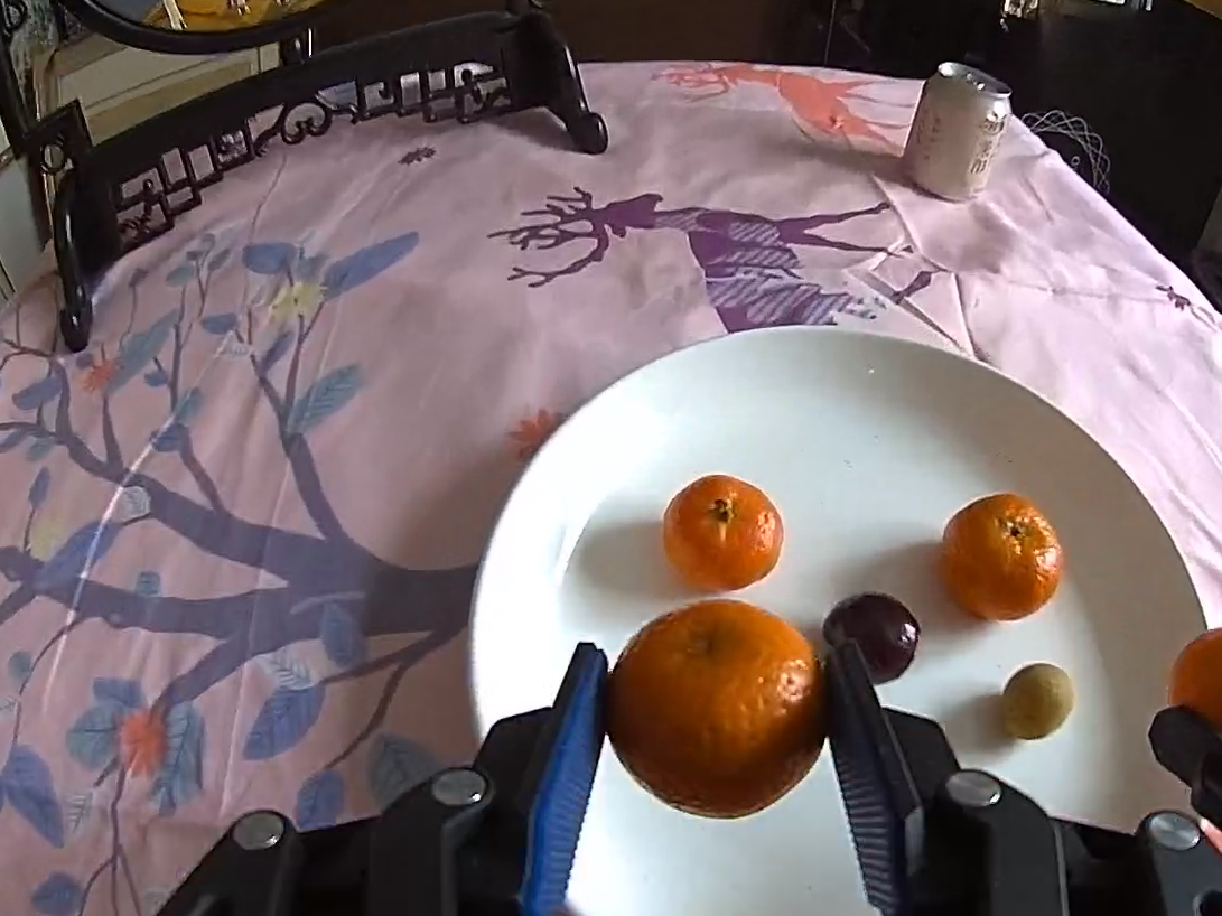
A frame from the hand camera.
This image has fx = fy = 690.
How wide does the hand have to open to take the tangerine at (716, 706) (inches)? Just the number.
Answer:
1.4
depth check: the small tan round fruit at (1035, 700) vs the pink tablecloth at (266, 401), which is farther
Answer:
pink tablecloth
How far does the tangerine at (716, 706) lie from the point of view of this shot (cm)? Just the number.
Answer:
10.6
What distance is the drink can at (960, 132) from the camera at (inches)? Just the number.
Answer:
15.8
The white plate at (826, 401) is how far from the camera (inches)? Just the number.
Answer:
10.8
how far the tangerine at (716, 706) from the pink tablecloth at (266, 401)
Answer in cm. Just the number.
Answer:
26.9
